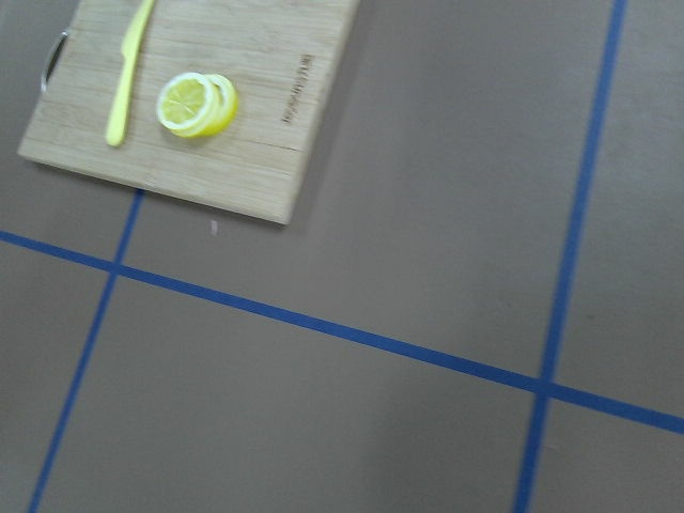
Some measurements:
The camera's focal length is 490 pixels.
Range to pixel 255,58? 472 mm
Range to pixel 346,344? 398 mm
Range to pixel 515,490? 342 mm
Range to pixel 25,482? 453 mm
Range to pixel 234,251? 446 mm
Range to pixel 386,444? 373 mm
